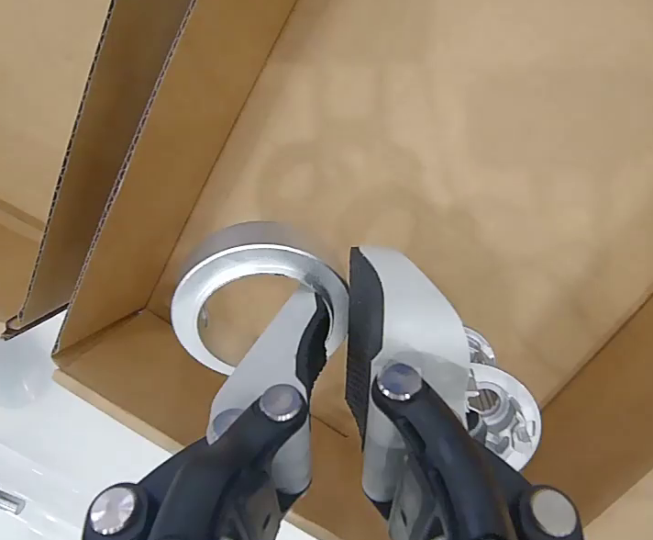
**Question:** Does the hub near (503, 417) fall at a range of less than 9cm from the camera?
(A) No
(B) Yes
**Answer:** A

**Question:** Which of the surface at (22, 254) and the surface at (205, 278) is at the greater distance from the camera?
(A) the surface at (205, 278)
(B) the surface at (22, 254)
**Answer:** B

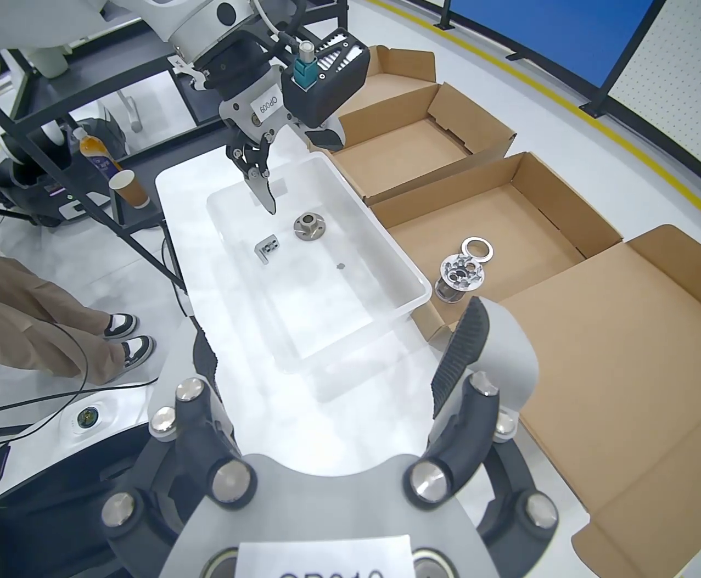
**Question:** Does the paper cup near (130, 187) fall at a range of less than 57cm from the camera?
(A) Yes
(B) No
**Answer:** B

**Question:** Which of the bottle near (93, 153) and the surface at (136, 156) is at the greater distance from the camera?
(A) the bottle near (93, 153)
(B) the surface at (136, 156)
**Answer:** B

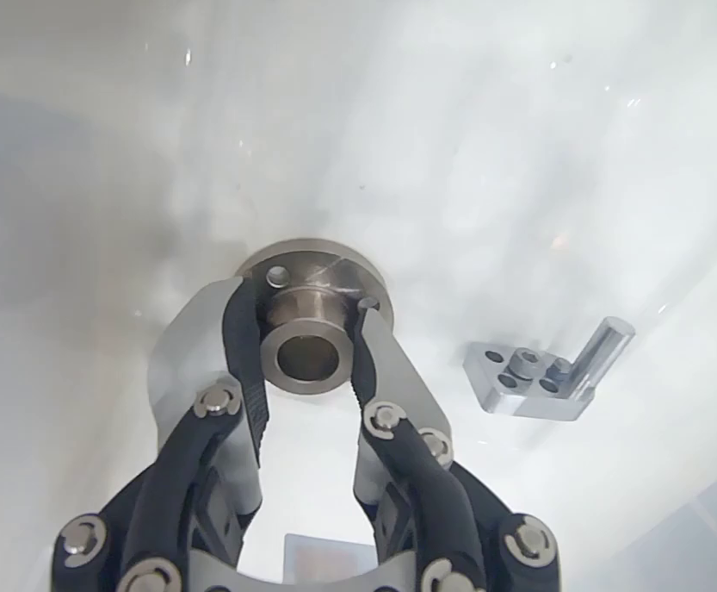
**Question:** Does the smooth flanged metal bushing near (311, 296) fall at a range of less than 17cm from the camera?
(A) No
(B) Yes
**Answer:** B

**Question:** Which of the surface at (511, 84) and the surface at (695, 370) is at the greater distance from the camera?
(A) the surface at (695, 370)
(B) the surface at (511, 84)
**Answer:** A

